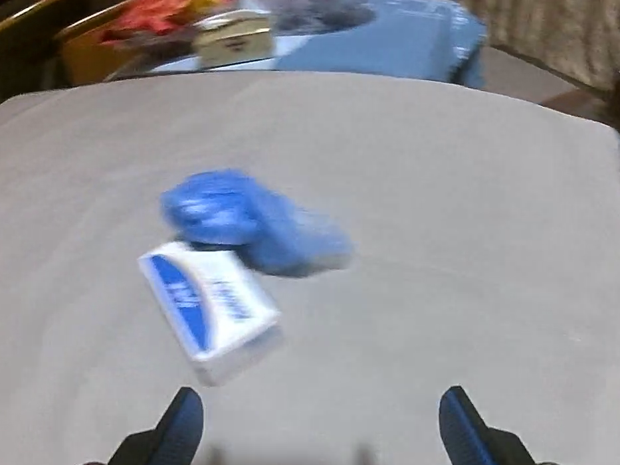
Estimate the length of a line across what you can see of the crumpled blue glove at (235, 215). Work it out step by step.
Physical span ≈ 13.7 cm
Edge pixels: (169, 190), (348, 260)
Span in the image = √((348 − 169)² + (260 − 190)²) = 192 px
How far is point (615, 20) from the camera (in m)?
1.221
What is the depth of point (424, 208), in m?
0.323
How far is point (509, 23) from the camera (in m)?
1.701
